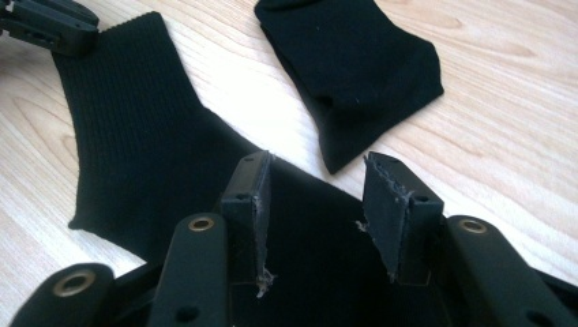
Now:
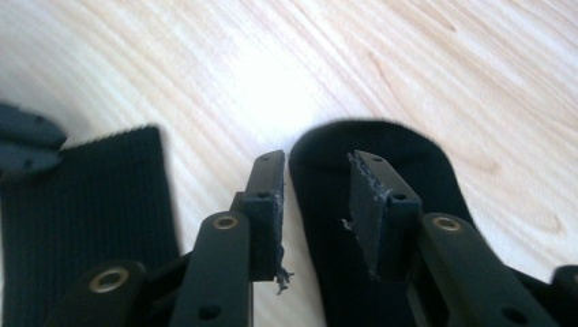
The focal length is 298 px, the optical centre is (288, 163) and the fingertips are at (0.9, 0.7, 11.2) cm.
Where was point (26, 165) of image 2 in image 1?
[77, 26]
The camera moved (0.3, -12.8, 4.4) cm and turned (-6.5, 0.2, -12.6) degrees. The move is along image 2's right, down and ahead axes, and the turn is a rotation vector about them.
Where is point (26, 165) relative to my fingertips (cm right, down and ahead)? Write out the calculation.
In image 1: (77, 26)
Lens distortion: small
Without the rotation = (77, 26) rotated by (6.5, -0.2, 12.6) degrees = (102, -65)
Disparity in y = -65 - 165 = -230 px
Pixels from centre = -65 - 163 = -228 px
Depth = (focal length × move down - pixels from centre × move ahead) / disparity = (298 × (-12.8) - (-228) × 4.4) / (-230) = (-3814.4 - (-1003.2)) / (-230) = -2811.2 / (-230) = 12.2 cm
Right of the camera ≈ -10.9 cm
Down from the camera ≈ 0.1 cm
From the fingertips = (right, down, depth) - fingertips = (-10.9, 0.1, 12.2) - (0.9, 0.7, 11.2) = (-11.8, -0.6, 1.0) cm
Would closing now pinch that exact spot? no
